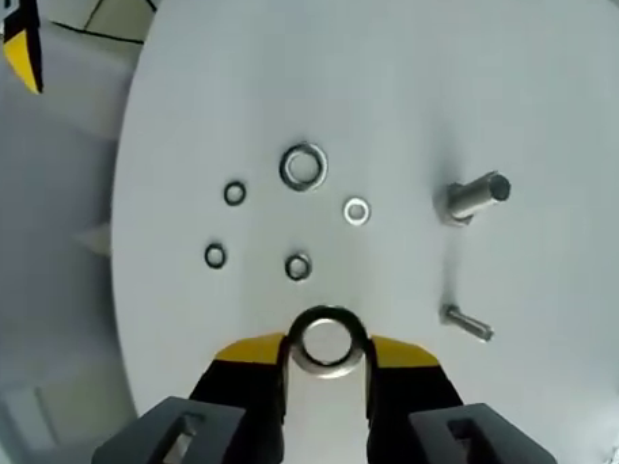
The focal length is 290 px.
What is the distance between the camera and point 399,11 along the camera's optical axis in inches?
8.19

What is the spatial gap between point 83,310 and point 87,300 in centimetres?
1.1

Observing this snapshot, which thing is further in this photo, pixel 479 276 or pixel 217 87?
pixel 217 87

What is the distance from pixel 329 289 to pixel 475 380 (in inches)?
5.68

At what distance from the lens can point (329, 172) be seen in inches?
7.93

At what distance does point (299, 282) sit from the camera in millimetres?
197

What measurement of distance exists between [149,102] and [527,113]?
0.352 metres

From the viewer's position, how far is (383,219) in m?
0.196

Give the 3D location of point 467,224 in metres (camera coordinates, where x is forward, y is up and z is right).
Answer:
(0.180, 0.004, 0.110)

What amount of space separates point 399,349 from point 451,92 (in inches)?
8.16

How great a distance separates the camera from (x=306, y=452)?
18.7 cm

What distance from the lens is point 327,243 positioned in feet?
0.649

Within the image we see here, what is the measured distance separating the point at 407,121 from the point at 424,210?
70 millimetres

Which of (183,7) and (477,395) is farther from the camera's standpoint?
(183,7)

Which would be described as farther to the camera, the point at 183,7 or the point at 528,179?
the point at 183,7

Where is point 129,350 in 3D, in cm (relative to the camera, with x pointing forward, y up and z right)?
(20.4, -10.7, -15.9)

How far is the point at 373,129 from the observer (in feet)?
0.660

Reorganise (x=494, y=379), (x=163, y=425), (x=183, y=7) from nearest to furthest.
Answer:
(x=163, y=425)
(x=494, y=379)
(x=183, y=7)

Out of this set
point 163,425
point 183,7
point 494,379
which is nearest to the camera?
point 163,425

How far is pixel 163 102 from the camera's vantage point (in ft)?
0.716

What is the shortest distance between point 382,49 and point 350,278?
0.627ft

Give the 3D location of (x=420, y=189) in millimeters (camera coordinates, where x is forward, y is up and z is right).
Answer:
(196, 30, 80)

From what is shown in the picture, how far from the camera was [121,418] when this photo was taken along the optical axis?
0.644ft
